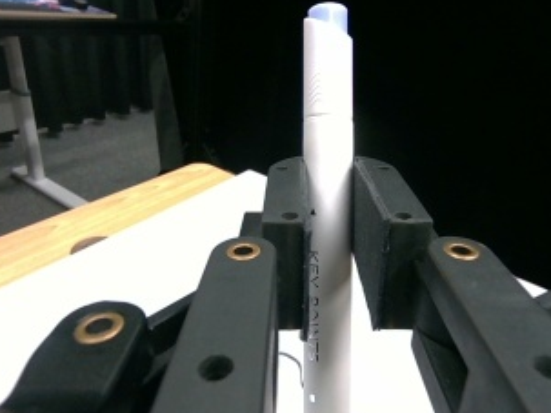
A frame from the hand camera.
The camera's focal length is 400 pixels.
line length the surface at (188,91) to the white pen seen at (328,155): 115.6 centimeters
the surface at (370,333) depth from viewpoint: 34.3 centimeters
the white pen seen at (328,155) depth (from camera): 9.4 centimeters
closer to viewer the surface at (400,253) vs the surface at (39,11): The surface at (400,253)
farther item, the surface at (173,141) vs the surface at (70,60): The surface at (70,60)
farther from camera (the surface at (188,91) vs the surface at (330,401)): The surface at (188,91)
